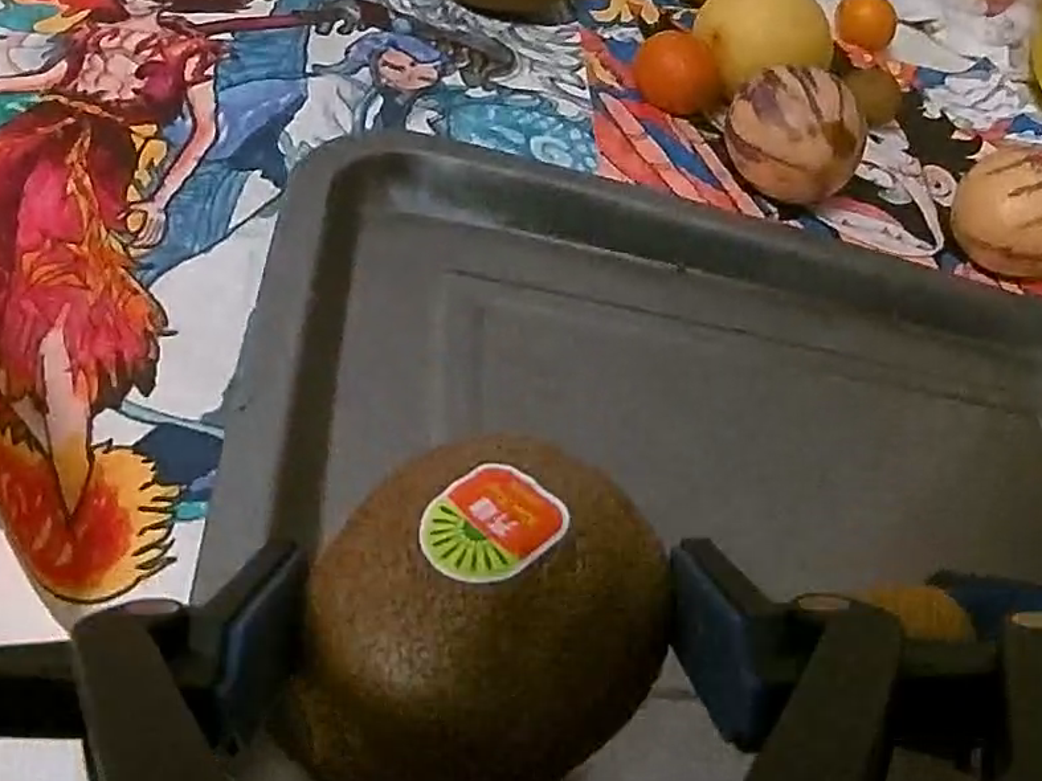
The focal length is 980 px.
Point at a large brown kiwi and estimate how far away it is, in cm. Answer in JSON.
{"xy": [486, 618], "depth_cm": 13.0}
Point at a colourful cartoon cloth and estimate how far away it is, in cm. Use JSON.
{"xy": [16, 148], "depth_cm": 23.5}
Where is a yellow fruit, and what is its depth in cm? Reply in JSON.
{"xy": [764, 29], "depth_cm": 36.1}
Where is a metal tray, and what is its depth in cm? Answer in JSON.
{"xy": [744, 360], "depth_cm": 27.5}
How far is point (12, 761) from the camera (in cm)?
14.3
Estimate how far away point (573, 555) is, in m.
0.137
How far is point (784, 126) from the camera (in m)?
0.320
